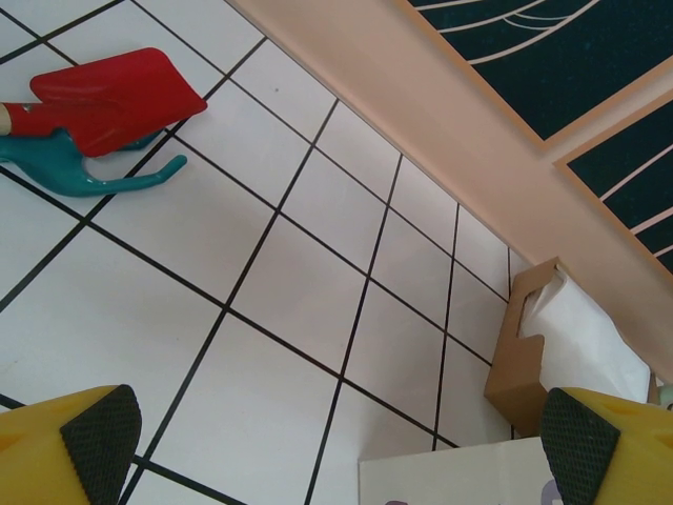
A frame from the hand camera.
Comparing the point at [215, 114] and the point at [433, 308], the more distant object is the point at [433, 308].
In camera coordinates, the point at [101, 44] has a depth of 0.31 m.
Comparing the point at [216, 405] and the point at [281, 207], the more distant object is the point at [281, 207].
